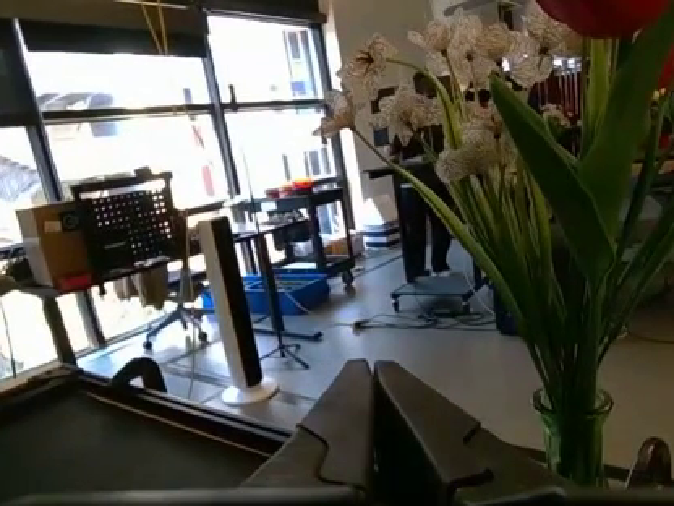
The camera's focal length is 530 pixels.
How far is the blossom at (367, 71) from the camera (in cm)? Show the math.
Physical size ≈ 2.5 cm
Endpoints: (351, 88), (392, 47)
Apparent size = √((392 - 351)² + (88 - 47)²) = 58 px
Depth = focal length · physical size / apparent size = 530 · 2.5 / 58 = 22.8 cm
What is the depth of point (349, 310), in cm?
392.4
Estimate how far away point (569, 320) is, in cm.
22.7
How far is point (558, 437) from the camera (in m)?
0.245
